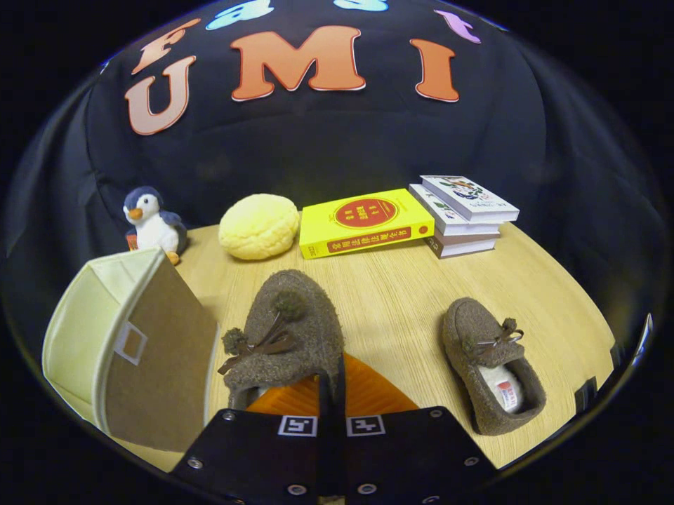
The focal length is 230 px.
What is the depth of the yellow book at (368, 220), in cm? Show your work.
True size ≈ 26.5 cm
Edges: (299, 234), (426, 209)
Size in the image = √((426 - 299)² + (234 - 209)²) = 129 px
Depth = focal length · true size / size in the image = 230 · 26.5 / 129 = 47.2 cm
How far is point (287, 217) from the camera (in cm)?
41.7
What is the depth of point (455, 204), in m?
0.44
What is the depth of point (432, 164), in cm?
60.0
